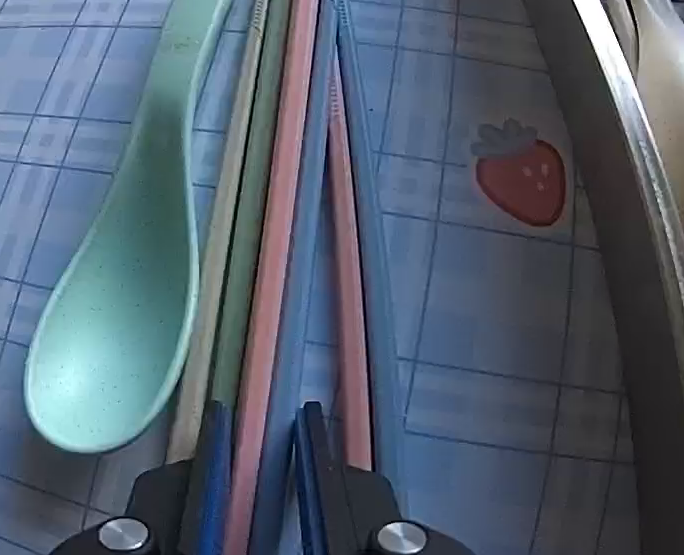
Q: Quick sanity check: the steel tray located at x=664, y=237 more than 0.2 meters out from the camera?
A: No
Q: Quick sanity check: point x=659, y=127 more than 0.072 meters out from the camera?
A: Yes
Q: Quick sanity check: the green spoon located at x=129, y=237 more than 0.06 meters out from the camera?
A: Yes
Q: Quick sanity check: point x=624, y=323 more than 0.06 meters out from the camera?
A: Yes
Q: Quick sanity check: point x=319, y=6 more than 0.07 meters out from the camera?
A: Yes
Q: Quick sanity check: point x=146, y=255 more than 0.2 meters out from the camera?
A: No
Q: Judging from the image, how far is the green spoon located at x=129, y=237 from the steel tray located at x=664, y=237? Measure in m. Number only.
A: 0.113
